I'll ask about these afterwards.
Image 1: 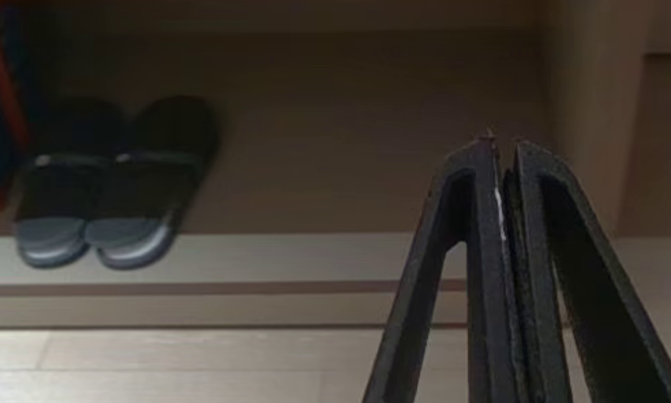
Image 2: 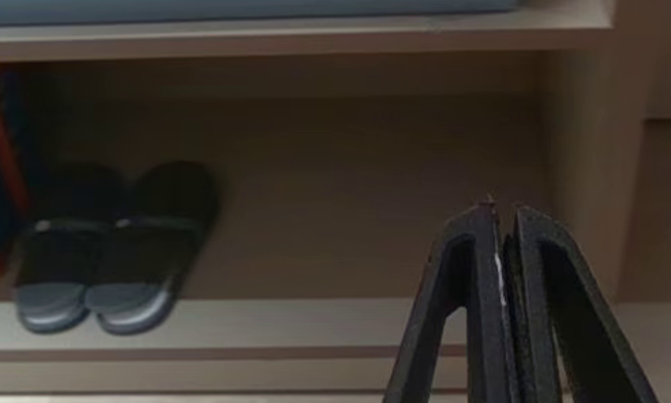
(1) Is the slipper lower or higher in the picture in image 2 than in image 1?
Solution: lower
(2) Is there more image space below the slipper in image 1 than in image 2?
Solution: yes
